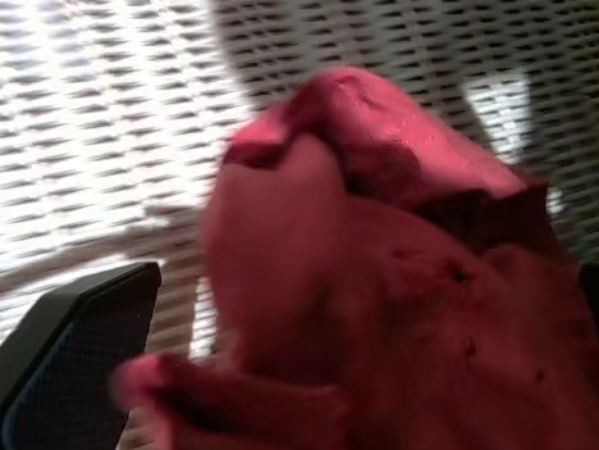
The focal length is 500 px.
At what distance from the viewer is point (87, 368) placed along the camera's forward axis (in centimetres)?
8.2

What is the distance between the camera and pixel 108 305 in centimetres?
9.0

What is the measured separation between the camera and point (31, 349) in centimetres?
7.3

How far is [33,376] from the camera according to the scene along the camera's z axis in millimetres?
68

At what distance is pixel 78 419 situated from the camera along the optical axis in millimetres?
79

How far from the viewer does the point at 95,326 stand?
85mm

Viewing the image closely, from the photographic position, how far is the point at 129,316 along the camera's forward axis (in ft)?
0.322
